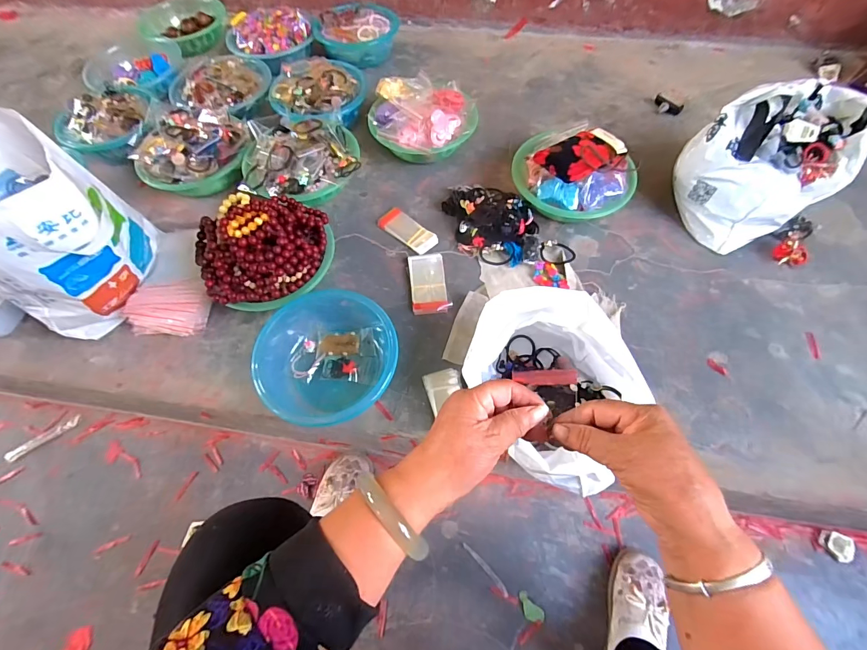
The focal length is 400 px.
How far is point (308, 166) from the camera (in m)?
0.797
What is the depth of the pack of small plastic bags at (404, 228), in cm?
81.2
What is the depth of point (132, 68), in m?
0.994
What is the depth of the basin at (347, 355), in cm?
66.3
